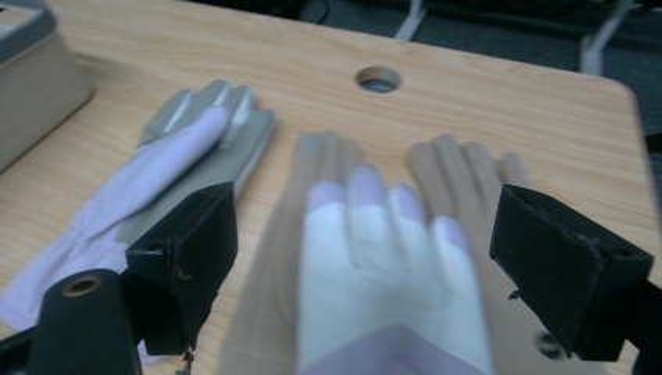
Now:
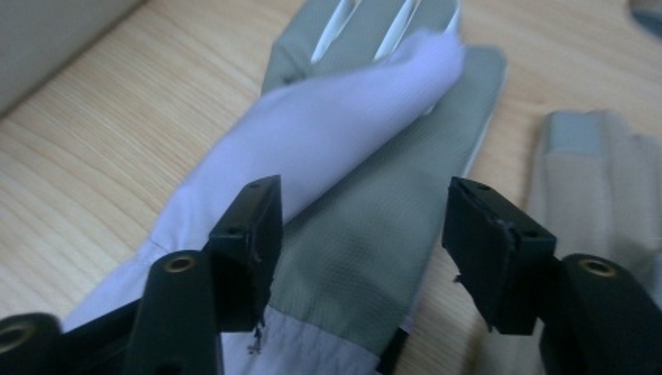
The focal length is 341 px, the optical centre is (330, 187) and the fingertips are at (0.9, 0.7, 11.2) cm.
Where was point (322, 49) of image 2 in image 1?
[172, 124]
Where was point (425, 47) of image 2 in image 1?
[207, 113]
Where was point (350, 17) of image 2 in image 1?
[188, 106]
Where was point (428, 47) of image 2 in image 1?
[208, 113]
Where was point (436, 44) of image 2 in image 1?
[212, 111]
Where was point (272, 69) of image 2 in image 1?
[142, 139]
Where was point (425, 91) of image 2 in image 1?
[207, 133]
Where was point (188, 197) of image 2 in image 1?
[90, 209]
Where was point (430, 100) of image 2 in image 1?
[212, 137]
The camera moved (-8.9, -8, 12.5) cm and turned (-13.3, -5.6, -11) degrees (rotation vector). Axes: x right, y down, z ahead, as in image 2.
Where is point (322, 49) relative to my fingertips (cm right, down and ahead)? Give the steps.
Match in image 1: (172, 124)
Lens distortion: small
With the camera's turn undone = (172, 124) rotated by (13.3, 5.6, 11) degrees = (223, 13)
Disparity in x = 223 - 322 = -99 px
Pixels from centre = 223 - 330 = -107 px
Depth = (focal length · move right - pixels from centre · move ahead) / disparity = (341 · (-8.9) - (-107) · 12.5) / (-99) = (-3034.9 - (-1337.5)) / (-99) = -1697.4 / (-99) = 17.1 cm
Right of the camera = (x - centre x) · depth / focal length = (322 - 330) · 17.1 / 341 = -0.4 cm
Down from the camera = (y - centre y) · depth / focal length = (49 - 187) · 17.1 / 341 = -6.9 cm
From the fingertips = (right, down, depth) - fingertips = (-0.4, -6.9, 17.1) - (0.9, 0.7, 11.2) = (-1.3, -7.6, 5.9) cm
Between the fingers? no
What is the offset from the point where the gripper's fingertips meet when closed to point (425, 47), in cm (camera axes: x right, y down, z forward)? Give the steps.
Match in image 1: (207, 113)
Lens distortion: small
With the camera's turn undone = (207, 113) rotated by (13.3, 5.6, 11) degrees = (259, 7)
Disparity in x = 259 - 425 = -166 px
Pixels from centre = 259 - 330 = -71 px
Depth = (focal length · move right - pixels from centre · move ahead) / disparity = (341 · (-8.9) - (-71) · 12.5) / (-166) = (-3034.9 - (-887.5)) / (-166) = -2147.4 / (-166) = 12.9 cm
Right of the camera = (x - centre x) · depth / focal length = (425 - 330) · 12.9 / 341 = 3.6 cm
Down from the camera = (y - centre y) · depth / focal length = (47 - 187) · 12.9 / 341 = -5.3 cm
From the fingertips = (right, down, depth) - fingertips = (3.6, -5.3, 12.9) - (0.9, 0.7, 11.2) = (2.7, -6.0, 1.7) cm
Between the fingers? no
